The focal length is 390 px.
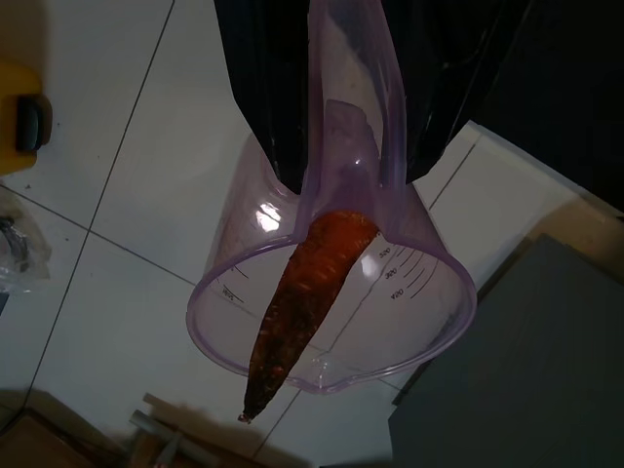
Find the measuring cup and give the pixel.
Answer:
(336, 323)

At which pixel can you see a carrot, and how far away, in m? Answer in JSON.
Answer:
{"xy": [296, 302], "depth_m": 0.105}

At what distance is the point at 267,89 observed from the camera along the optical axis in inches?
2.69

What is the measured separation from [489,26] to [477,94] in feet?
0.041

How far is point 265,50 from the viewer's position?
63 millimetres

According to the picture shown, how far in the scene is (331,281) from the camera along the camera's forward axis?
0.329 ft

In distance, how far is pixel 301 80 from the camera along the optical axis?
0.068 m

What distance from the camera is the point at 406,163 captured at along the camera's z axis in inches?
3.42

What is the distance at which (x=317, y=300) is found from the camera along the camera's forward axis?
10.4 cm

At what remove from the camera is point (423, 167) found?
87 mm

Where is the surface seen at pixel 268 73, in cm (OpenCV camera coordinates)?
(-0.7, -3.0, 6.6)

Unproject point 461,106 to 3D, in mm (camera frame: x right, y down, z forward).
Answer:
(29, -26, 72)

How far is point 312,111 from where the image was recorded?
8.5cm

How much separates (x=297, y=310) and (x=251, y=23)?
0.234 feet
